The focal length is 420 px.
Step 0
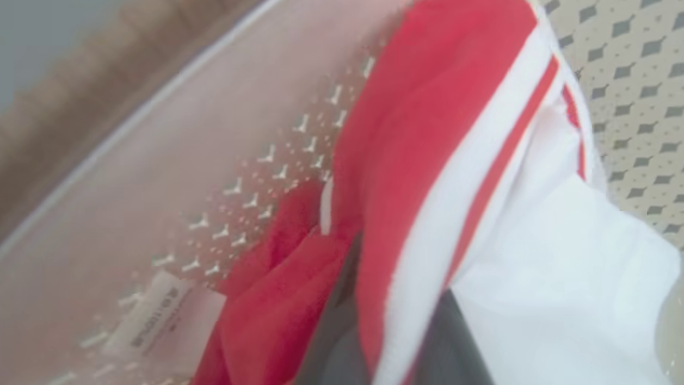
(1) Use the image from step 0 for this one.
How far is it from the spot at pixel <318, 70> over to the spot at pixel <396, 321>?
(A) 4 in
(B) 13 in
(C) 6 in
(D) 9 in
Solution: (A)
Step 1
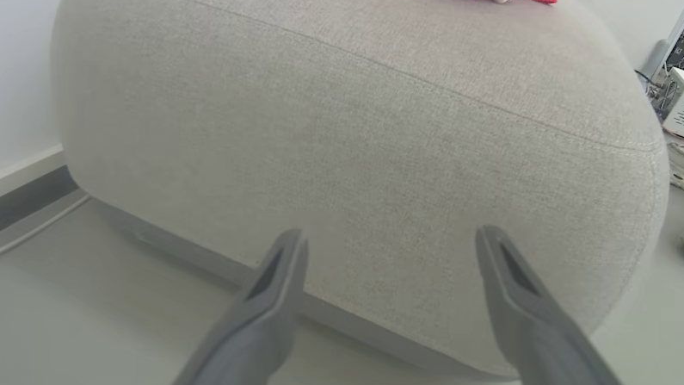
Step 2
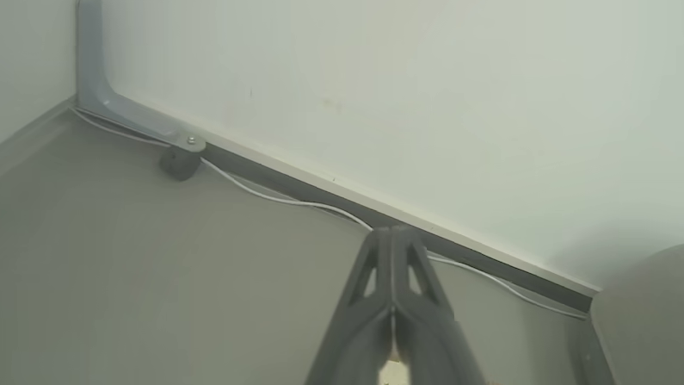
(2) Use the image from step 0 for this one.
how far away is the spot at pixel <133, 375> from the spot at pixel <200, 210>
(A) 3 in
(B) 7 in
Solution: (A)
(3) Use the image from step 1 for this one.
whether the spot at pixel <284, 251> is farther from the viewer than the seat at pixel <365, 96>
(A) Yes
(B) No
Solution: (B)
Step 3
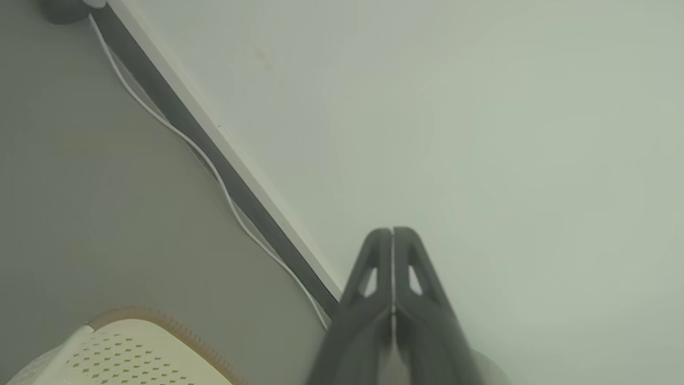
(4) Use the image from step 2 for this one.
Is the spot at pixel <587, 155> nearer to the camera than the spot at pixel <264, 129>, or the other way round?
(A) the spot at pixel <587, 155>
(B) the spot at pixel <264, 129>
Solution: (A)
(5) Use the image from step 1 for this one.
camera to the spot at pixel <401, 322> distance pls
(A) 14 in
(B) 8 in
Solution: (A)
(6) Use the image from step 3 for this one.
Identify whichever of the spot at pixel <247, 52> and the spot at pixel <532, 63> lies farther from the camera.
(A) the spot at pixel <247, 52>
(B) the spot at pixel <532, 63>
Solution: (A)
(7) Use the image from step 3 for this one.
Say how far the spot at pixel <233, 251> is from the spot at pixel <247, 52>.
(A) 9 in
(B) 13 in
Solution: (B)
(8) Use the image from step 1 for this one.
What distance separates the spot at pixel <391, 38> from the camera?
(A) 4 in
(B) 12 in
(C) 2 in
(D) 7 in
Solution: (B)
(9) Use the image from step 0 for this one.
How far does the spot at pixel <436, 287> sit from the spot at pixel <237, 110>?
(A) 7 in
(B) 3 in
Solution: (B)
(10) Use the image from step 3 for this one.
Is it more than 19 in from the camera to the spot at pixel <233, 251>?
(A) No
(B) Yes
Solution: (B)
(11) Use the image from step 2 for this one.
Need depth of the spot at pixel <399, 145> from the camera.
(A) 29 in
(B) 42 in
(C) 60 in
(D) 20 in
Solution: (A)
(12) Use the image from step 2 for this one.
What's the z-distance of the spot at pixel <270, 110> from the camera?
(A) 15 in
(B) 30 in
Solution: (B)
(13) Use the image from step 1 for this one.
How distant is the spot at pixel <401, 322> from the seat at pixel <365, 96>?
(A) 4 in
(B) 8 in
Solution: (B)
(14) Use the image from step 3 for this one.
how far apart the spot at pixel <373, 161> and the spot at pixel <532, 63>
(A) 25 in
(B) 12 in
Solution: (B)
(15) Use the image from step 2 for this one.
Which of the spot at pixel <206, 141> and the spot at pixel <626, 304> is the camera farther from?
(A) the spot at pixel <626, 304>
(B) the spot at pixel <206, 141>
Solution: (B)
